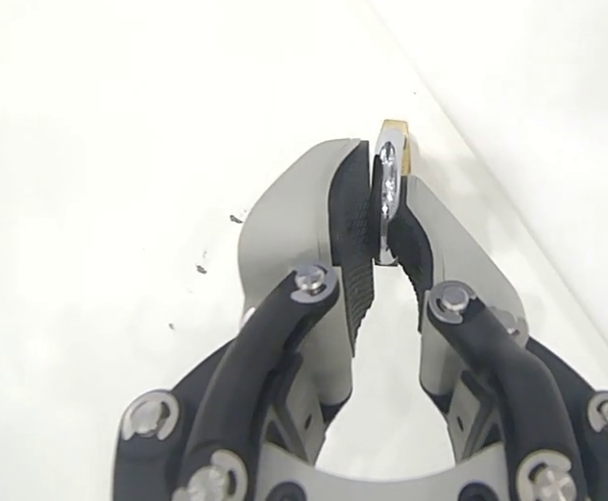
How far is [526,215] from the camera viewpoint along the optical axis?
6.32 inches

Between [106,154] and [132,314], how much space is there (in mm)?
65

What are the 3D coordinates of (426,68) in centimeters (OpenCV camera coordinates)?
(4.5, -6.7, 15.9)

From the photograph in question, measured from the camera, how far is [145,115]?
0.187 metres

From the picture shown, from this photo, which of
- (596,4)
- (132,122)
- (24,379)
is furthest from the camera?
(24,379)

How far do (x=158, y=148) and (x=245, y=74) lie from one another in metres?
0.045

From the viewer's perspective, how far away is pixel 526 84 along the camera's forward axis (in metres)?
0.152

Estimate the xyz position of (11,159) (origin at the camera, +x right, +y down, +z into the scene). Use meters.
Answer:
(-0.118, -0.037, 0.203)

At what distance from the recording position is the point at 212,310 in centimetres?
19.5

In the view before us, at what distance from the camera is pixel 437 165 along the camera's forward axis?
16.5cm

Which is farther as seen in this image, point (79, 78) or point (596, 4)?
point (79, 78)

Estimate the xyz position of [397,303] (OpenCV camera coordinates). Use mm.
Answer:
(36, 21, 178)

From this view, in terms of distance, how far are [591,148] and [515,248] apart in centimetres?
4.7

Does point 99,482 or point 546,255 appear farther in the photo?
point 99,482

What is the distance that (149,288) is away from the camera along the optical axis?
7.84 inches

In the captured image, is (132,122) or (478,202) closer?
(478,202)

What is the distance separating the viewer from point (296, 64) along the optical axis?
0.170 metres

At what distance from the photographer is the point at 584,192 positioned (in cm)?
15.4

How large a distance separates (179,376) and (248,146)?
0.097m

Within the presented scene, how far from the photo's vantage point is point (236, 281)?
7.50 inches

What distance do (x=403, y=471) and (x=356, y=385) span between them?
41 mm

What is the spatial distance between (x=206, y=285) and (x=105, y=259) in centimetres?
4.3

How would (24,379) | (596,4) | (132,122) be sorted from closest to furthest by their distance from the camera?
(596,4)
(132,122)
(24,379)
